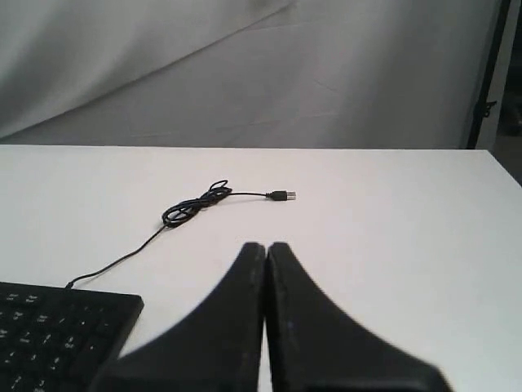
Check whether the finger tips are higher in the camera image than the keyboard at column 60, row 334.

Yes.

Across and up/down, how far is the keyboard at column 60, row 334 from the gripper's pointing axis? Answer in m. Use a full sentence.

To center the keyboard at column 60, row 334 on the tool axis, the gripper moves 0.161 metres left and 0.158 metres down.

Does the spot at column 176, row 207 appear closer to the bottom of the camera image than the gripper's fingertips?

No.

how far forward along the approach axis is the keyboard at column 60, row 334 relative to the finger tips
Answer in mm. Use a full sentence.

Moving straight along its axis, the tool tip reaches the level of the keyboard at column 60, row 334 after 165 millimetres.

